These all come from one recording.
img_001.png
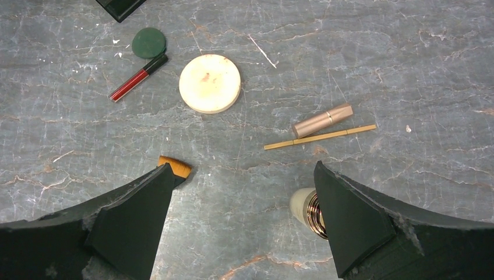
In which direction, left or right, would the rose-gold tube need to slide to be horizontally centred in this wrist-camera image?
Left
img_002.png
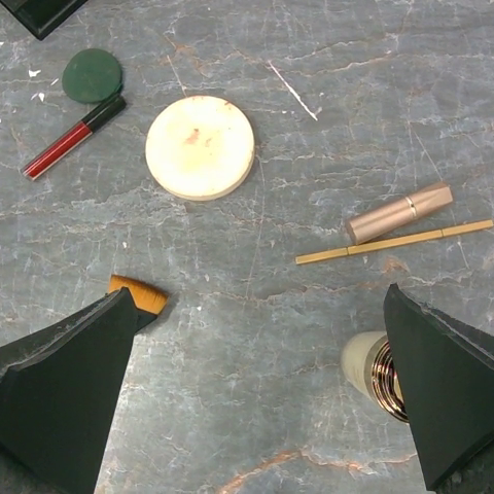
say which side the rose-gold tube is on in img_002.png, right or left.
Right
